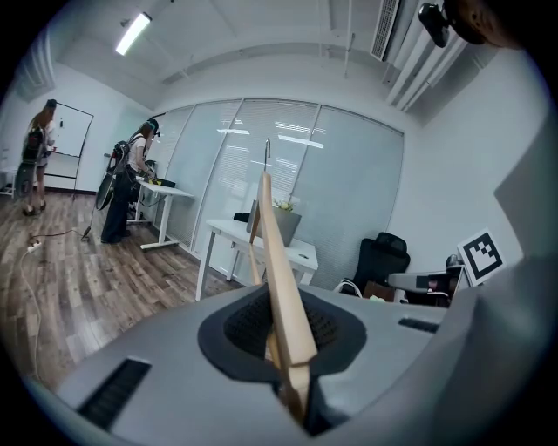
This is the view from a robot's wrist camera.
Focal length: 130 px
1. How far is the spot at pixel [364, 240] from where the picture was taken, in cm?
The camera sees the spot at pixel [364, 240] at a depth of 115.4 centimetres.
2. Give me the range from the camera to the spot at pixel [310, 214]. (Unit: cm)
The distance from the camera to the spot at pixel [310, 214] is 132.8 centimetres.
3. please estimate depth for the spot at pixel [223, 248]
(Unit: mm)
Measured from the camera, the spot at pixel [223, 248] is 1532 millimetres away.
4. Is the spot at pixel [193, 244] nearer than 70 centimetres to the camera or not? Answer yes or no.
No
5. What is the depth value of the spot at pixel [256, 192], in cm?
The camera sees the spot at pixel [256, 192] at a depth of 145.6 centimetres.
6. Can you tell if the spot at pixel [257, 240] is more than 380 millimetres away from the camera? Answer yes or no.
Yes
